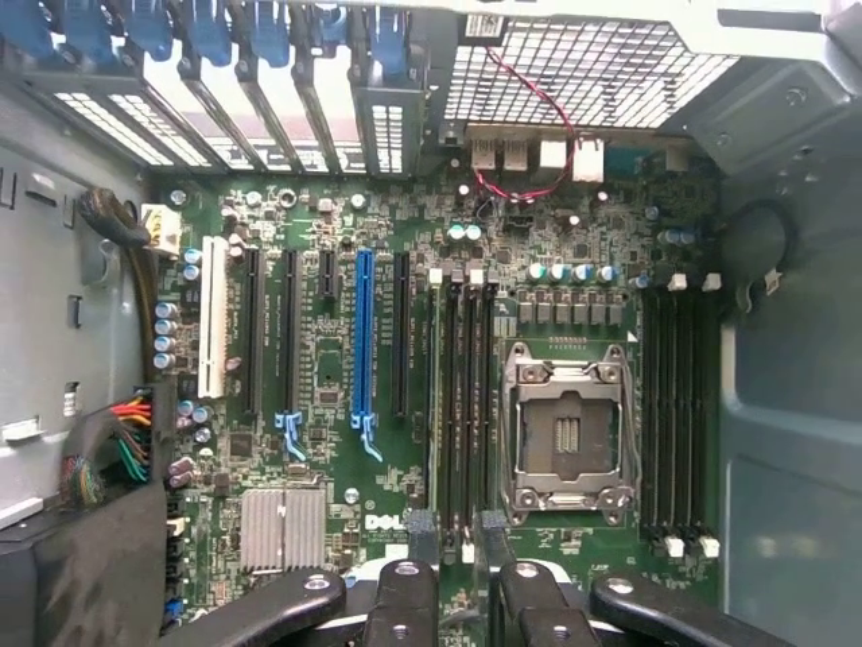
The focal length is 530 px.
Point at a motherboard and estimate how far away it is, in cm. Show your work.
Position in the image: (384, 349)
Endpoints: (179, 404), (716, 372)
Span in pixels = sqrt((716 - 179)^2 + (404 - 372)^2) = 538 px
True span ≈ 30.7 cm
Depth = focal length * true span / span in pixels = 530 * 30.7 / 538 = 30.2 cm
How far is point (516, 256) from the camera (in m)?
0.307
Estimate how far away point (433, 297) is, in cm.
29.9
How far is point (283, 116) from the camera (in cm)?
22.5
